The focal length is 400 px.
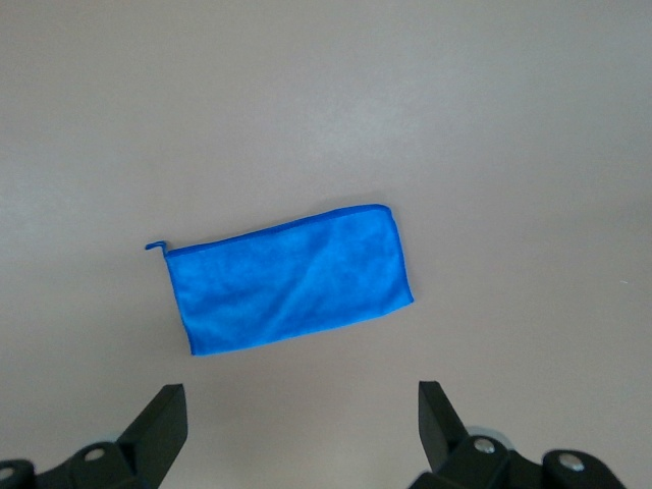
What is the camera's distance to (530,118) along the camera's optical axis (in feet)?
1.573

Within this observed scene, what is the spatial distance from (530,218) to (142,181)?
489 millimetres

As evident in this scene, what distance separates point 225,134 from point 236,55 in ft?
0.303

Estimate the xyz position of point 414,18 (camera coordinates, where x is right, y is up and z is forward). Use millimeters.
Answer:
(100, 266, 457)

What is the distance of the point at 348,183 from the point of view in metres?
0.490

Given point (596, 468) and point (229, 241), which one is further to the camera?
point (229, 241)

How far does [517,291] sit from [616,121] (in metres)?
0.243

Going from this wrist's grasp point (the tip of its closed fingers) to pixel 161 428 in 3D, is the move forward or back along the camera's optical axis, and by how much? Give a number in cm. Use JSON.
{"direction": "back", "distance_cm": 3.6}

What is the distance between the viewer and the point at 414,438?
1.816ft

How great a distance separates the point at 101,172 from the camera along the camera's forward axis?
477 millimetres

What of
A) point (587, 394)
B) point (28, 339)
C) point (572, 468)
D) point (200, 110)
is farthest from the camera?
point (587, 394)

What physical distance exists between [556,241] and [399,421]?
321 millimetres

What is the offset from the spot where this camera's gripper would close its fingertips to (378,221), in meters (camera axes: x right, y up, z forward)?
(0.073, 0.090, 0.331)

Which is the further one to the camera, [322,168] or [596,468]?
[322,168]

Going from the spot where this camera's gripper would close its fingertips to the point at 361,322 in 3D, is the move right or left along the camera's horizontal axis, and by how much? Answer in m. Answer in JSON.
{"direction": "right", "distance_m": 0.054}

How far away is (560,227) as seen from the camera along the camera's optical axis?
506 mm

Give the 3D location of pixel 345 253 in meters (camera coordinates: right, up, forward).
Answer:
(0.022, -0.009, 0.503)

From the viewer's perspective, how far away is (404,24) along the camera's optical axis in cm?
45.8

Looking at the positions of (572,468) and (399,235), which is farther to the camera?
(399,235)

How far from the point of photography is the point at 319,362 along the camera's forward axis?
1.743ft

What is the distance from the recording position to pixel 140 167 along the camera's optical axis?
0.478 metres

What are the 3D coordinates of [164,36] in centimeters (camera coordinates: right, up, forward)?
(-19.0, 24.4, 45.3)

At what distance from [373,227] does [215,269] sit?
0.207m

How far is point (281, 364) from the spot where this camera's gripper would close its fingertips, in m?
0.383

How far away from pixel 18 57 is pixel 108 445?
52.9cm

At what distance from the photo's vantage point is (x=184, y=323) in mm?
512

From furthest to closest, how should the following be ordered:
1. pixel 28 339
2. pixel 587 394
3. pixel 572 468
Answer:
pixel 587 394 > pixel 28 339 > pixel 572 468
